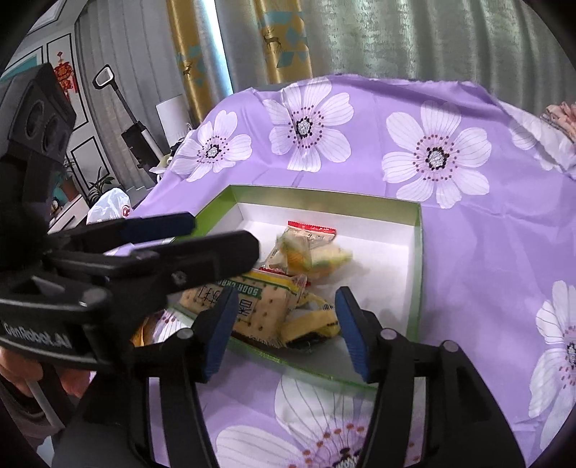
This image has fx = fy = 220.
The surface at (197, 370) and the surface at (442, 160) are 47.3 centimeters apart.
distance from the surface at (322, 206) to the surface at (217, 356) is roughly 23.2 centimeters
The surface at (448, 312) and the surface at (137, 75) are 183.9 centimeters apart.
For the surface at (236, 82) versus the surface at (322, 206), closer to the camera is the surface at (322, 206).
